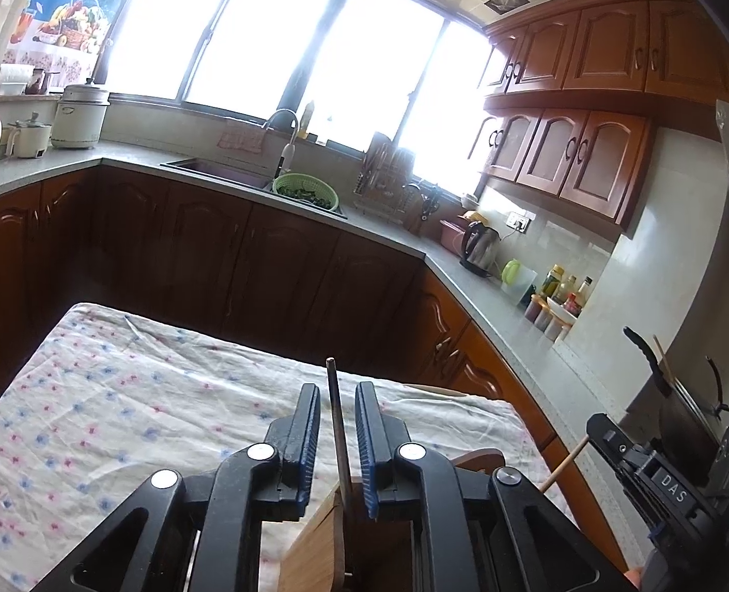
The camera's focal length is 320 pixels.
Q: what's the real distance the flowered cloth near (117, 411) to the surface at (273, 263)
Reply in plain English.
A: roughly 1.01 metres
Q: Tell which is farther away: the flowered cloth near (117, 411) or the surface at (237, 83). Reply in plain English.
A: the surface at (237, 83)
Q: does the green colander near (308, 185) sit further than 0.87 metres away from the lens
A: yes
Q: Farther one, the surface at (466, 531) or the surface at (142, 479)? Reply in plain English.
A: It would be the surface at (142, 479).
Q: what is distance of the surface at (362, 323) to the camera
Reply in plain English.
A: Roughly 1.39 metres from the viewpoint.
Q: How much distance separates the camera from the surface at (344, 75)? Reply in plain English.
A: Estimated at 1.54 metres.
